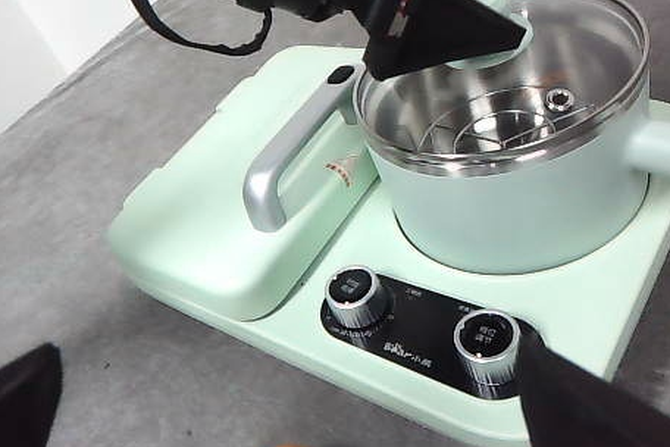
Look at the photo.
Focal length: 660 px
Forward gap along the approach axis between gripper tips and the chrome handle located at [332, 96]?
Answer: 337 millimetres
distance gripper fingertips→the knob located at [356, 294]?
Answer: 263 millimetres
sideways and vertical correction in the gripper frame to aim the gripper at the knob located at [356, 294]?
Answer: right 39 millimetres, down 115 millimetres
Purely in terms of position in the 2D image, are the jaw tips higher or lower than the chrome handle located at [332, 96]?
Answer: lower
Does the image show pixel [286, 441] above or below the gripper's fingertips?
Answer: below
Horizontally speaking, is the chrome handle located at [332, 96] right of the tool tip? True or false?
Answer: true
